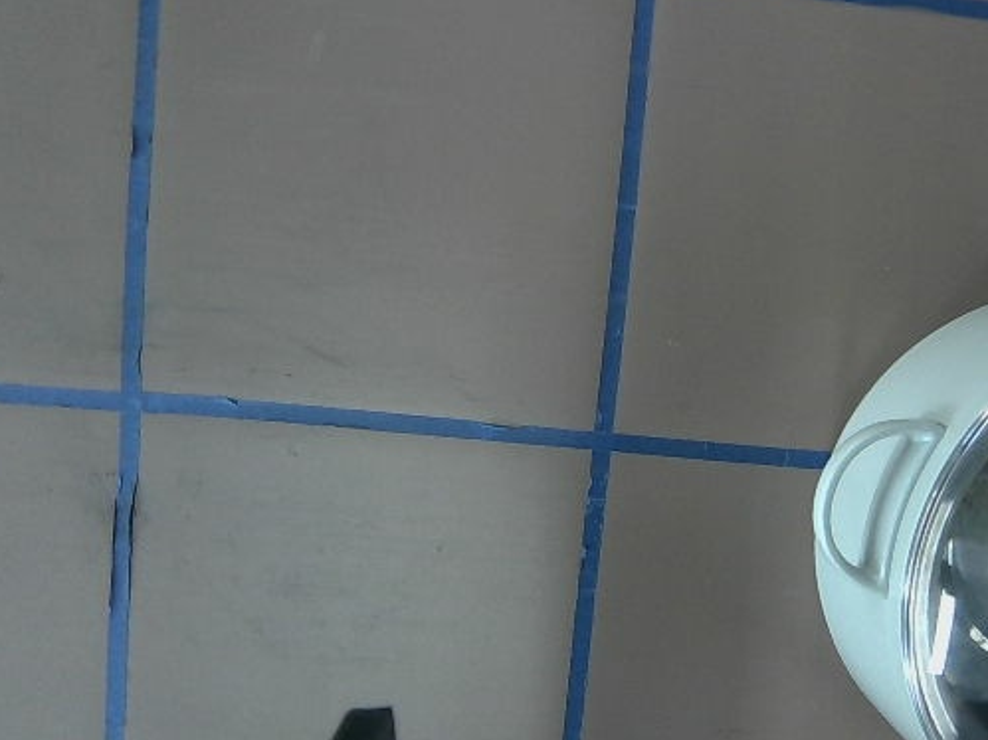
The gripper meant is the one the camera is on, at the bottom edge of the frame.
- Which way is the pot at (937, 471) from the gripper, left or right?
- Right.
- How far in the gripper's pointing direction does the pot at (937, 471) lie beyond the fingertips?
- Approx. 199 millimetres.
